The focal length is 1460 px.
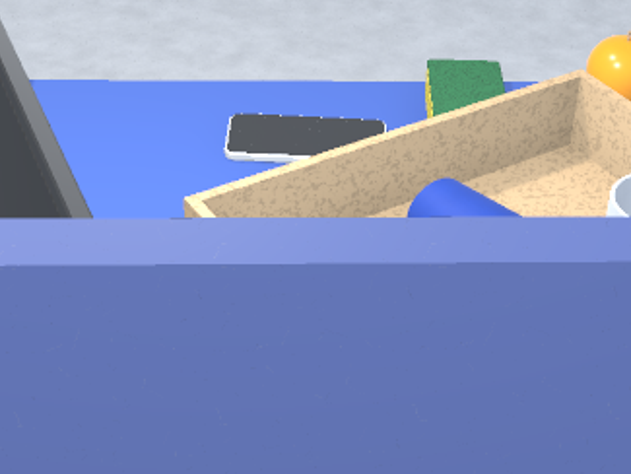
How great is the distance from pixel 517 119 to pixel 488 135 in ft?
0.105

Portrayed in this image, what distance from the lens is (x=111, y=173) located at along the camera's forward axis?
127.1cm

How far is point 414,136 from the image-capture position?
120.6 cm

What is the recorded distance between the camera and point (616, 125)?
49.64 inches

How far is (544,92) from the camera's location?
49.87 inches

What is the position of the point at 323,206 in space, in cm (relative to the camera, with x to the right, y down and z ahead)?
(0.7, -2.5, 119.0)

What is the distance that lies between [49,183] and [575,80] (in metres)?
0.831

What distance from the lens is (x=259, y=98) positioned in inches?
54.34

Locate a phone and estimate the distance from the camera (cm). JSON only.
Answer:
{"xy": [292, 136], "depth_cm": 131.2}

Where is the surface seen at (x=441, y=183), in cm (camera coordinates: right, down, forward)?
(9.9, -4.2, 114.4)

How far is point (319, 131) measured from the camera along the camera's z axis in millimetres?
1321

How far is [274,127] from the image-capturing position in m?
1.324

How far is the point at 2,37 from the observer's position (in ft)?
1.966
